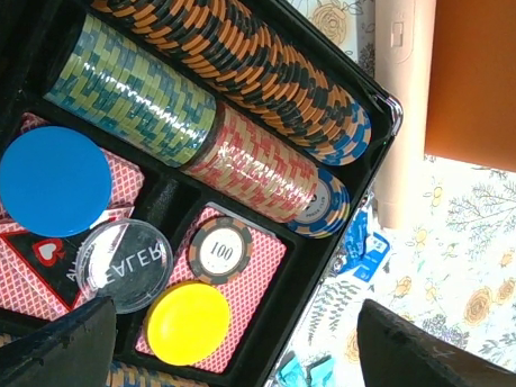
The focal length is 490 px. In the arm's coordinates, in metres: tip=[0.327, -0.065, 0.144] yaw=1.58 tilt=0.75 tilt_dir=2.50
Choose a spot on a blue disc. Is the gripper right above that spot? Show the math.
Blue disc: at (53, 179)
Where the gripper would land: (125, 225)
Error right in the picture ≈ -0.032 m
Error up in the picture ≈ 0.026 m
Picture right, in the arm's axes = (cos(yaw), sin(yaw)) = (cos(1.58), sin(1.58)) = (-0.009, 1.000)
Picture up, in the arm's axes = (-sin(yaw), cos(yaw)) = (-1.000, -0.009)
Move = error right · picture right + error up · picture up = -0.032 · (-0.009, 1.000) + 0.026 · (-1.000, -0.009) = (-0.026, -0.032) m
Goal = tip + move = (0.327, -0.065) + (-0.026, -0.032) = (0.301, -0.097) m
Distance to move = √((-0.026)² + (-0.032)²) = 0.041 m
Lined up (within 0.02 m)? 0.041 ≥ 0.02, so no
